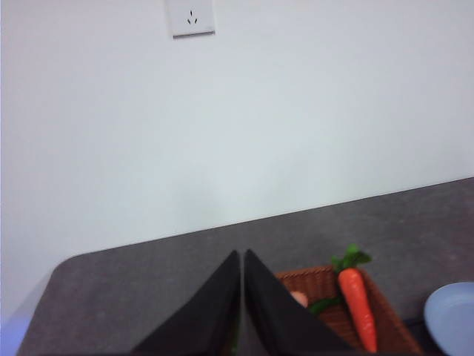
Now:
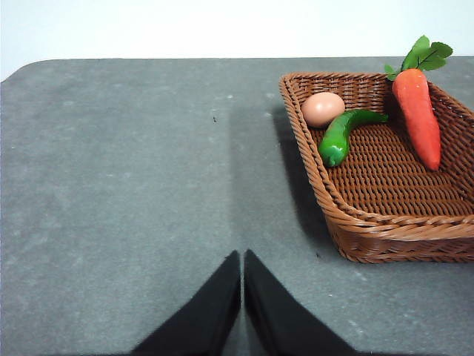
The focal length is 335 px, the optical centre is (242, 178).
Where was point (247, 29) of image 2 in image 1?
[227, 207]
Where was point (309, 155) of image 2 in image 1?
out of view
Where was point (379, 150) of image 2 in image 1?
hidden
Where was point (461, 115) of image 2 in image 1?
[385, 313]
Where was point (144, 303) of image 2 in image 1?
out of view
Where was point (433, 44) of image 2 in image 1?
[359, 251]
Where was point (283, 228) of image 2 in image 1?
out of view
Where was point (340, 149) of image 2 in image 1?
out of view
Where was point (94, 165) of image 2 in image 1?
out of view
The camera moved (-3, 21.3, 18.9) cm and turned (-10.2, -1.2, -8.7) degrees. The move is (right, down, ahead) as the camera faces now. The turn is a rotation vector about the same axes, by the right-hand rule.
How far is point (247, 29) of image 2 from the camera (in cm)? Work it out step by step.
Same point in image 1: (227, 207)
Lens distortion: small
With the camera's turn undone = (227, 207) rotated by (10.2, 1.2, 8.7) degrees = (234, 145)
Disparity in y = 145 - 29 = 116 px
Pixels from centre = 145 - 178 = -33 px
Depth = (focal length × move down - pixels from centre × move ahead) / disparity = (335 × 21.3 - (-33) × 18.9) / 116 = (7135.5 - (-623.7)) / 116 = 7759.2 / 116 = 66.9 cm
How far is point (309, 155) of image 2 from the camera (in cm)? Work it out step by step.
Same point in image 1: out of view, so can't triangulate
Depth ≈ 27.9 cm
